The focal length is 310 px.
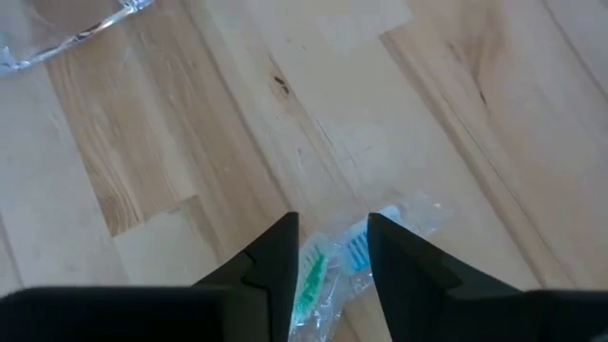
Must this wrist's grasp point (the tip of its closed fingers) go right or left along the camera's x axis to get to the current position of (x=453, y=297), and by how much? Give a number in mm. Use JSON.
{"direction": "right", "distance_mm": 16}

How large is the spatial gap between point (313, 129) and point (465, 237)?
0.080 m

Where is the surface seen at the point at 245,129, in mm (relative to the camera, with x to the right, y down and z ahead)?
(-27, -20, 145)

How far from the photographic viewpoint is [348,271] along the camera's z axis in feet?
0.416

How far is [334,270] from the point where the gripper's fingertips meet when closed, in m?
0.028

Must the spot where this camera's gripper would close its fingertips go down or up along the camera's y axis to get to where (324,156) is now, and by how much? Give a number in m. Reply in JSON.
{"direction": "up", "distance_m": 0.026}

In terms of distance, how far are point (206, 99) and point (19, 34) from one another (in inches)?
4.31

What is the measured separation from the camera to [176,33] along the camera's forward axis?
6.14 inches

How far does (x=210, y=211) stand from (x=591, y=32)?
0.194m

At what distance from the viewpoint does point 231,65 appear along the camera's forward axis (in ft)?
0.496

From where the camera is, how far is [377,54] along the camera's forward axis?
14.8 centimetres

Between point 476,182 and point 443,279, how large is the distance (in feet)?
0.289

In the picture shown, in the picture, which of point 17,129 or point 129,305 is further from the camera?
point 17,129

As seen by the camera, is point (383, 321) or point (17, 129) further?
point (17, 129)

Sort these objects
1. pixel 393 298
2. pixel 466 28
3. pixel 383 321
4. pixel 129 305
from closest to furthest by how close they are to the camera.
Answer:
pixel 129 305 < pixel 393 298 < pixel 383 321 < pixel 466 28

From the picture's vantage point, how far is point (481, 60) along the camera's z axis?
14.4cm

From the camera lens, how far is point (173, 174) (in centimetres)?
14.3

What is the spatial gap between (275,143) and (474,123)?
9.0 cm

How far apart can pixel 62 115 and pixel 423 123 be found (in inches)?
6.87

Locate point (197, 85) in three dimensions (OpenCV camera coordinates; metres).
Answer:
(-0.052, -0.042, 0.150)

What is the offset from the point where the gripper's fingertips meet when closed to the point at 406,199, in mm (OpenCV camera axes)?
(34, -6, 25)

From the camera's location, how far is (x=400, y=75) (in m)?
0.145

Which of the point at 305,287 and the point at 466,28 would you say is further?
the point at 466,28

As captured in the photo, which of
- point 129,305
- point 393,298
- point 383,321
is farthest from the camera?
point 383,321

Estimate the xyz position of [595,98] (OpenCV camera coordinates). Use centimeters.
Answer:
(13.1, -3.3, 13.8)

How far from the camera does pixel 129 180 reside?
0.143 m

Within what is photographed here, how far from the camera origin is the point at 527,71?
0.142m
